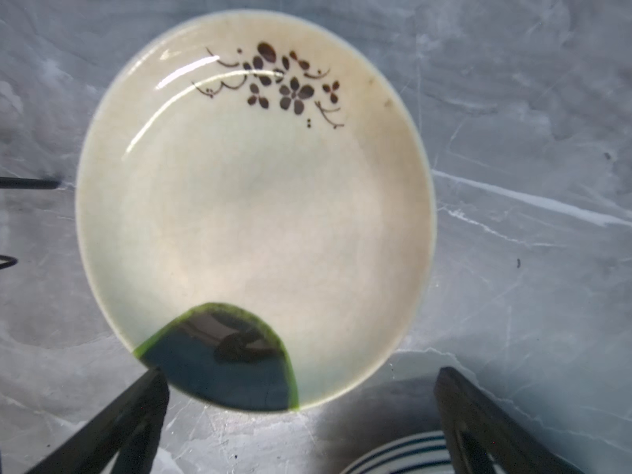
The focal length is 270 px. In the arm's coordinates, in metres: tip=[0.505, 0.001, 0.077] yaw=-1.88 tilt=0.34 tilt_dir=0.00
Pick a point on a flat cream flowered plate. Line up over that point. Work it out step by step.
Flat cream flowered plate: pixel (255, 213)
Going straight down, the gripper lands at: (310, 331)
Error right in the image ≈ -0.028 m
Error up in the image ≈ 0.052 m
Image right, in the arm's axes = (cos(yaw), sin(yaw)) = (cos(-1.88), sin(-1.88)) = (-0.304, -0.953)
Image up, in the arm's axes = (-sin(yaw), cos(yaw)) = (0.953, -0.304)
Move = error right · image right + error up · image up = -0.028 · (-0.304, -0.953) + 0.052 · (0.953, -0.304) = (0.058, 0.011) m
Target = tip + move = (0.505, 0.001) + (0.058, 0.011) = (0.563, 0.012) m
Distance to move = √(0.058² + 0.011²) = 0.059 m
Lined up before moving (within 0.02 m)? 0.059 ≥ 0.02, so no
